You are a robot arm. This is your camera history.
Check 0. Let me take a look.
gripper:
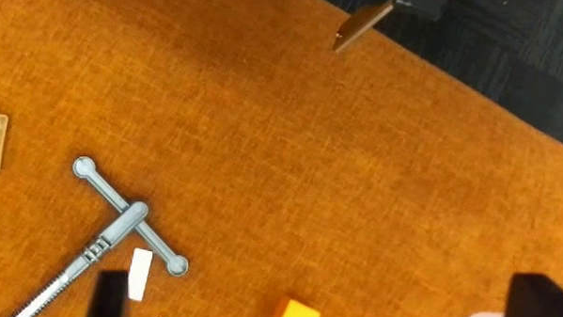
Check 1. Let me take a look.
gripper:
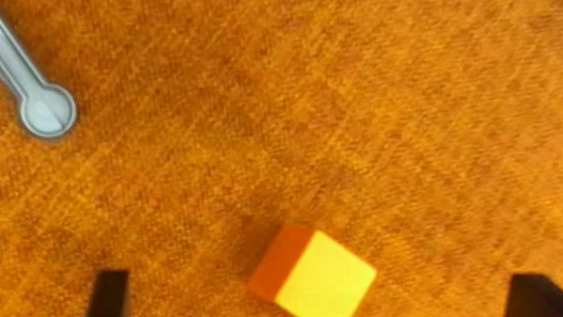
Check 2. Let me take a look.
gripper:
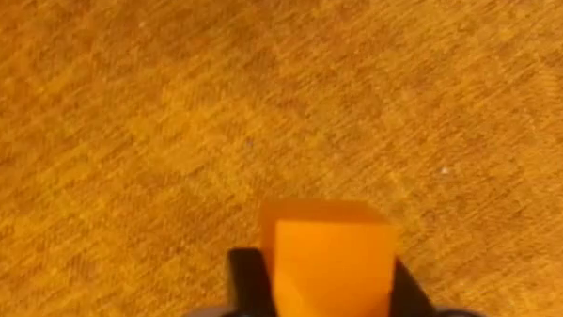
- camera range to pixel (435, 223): 26.4 cm.
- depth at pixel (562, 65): 26.7 cm.
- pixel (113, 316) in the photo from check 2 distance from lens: 23.7 cm.
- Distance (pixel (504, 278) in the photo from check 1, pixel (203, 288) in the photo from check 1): 11.4 cm.
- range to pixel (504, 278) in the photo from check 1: 26.3 cm.
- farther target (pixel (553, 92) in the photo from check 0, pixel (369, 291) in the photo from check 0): Pixel (553, 92) in the photo from check 0.
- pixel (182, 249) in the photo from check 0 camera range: 51.2 cm.
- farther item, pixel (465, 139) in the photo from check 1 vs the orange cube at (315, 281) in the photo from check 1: Pixel (465, 139) in the photo from check 1.
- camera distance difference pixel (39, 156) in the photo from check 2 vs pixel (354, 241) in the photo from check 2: 7.3 cm.
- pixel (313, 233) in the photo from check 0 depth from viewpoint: 53.4 cm.
